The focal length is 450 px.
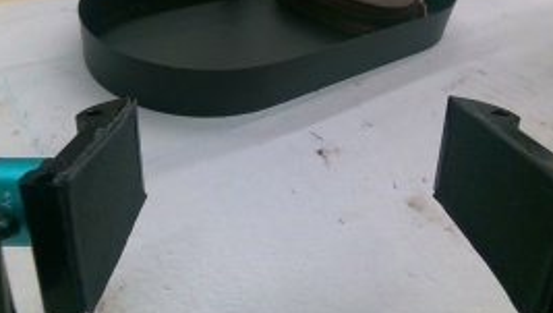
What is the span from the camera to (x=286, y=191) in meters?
0.212

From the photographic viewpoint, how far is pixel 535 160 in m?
0.081

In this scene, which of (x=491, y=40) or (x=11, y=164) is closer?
(x=11, y=164)

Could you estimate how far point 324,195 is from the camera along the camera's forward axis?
213 millimetres

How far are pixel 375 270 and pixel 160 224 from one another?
0.090 m

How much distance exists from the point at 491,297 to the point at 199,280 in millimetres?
114

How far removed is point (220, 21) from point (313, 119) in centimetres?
12.4

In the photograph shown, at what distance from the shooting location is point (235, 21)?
331 mm

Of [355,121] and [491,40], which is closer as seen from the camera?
[355,121]

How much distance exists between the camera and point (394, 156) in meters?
0.241

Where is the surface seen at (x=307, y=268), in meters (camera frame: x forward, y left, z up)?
(0.182, -0.012, -0.044)

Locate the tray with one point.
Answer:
(257, 65)

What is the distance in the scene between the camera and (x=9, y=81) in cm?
24.4

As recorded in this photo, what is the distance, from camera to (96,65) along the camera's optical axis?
246mm

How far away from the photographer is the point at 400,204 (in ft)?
0.708

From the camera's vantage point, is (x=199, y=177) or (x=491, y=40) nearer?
(x=199, y=177)

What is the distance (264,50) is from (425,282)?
184mm

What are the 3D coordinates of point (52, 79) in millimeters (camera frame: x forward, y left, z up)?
(251, 130, 44)
